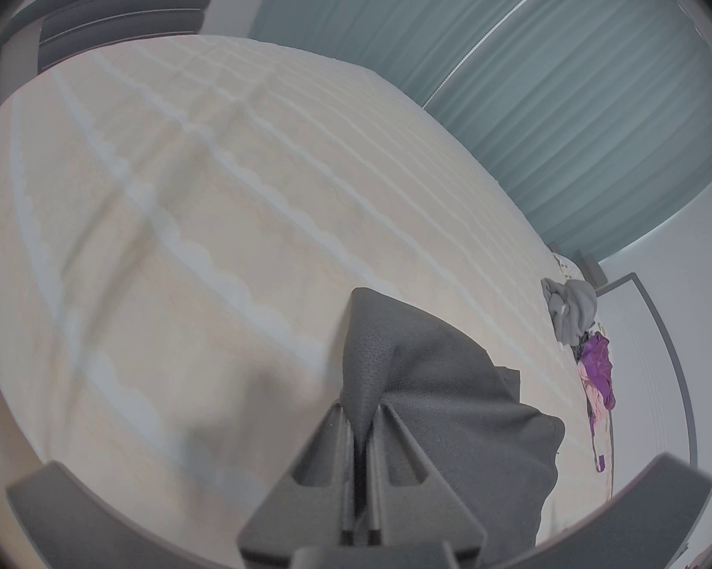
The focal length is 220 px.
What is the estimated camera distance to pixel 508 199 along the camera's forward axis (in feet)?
3.049

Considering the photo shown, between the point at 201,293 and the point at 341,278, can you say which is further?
the point at 341,278

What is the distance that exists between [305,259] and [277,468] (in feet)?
0.403

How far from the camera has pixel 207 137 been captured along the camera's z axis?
148 millimetres

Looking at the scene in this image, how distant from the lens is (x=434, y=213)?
0.950ft

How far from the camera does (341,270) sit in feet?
0.525

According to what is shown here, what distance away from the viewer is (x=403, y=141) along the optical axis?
1.269 ft

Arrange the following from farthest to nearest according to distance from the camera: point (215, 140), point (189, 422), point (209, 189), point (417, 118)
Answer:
point (417, 118), point (215, 140), point (209, 189), point (189, 422)

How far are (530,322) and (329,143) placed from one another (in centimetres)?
42.5

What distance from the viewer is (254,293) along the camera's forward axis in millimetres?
119

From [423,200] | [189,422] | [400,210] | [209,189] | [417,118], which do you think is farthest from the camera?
[417,118]

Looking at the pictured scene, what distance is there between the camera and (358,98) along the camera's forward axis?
40.9cm

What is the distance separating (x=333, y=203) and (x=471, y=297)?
7.29 inches

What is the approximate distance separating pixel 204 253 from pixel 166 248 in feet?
0.074

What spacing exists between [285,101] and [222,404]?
0.344m

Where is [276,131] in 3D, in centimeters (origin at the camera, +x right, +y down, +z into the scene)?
(-8.4, -16.1, 19.8)

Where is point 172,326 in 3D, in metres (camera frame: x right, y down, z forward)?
(-0.089, 0.020, 0.087)

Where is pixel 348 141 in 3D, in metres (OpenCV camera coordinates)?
(-0.010, -0.191, 0.265)

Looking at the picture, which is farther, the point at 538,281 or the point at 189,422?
the point at 538,281

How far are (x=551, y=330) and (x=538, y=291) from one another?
0.347 ft

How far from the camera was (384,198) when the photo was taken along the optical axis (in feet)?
0.783

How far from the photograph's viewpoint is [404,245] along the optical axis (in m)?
0.214

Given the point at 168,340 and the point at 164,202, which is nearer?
the point at 168,340
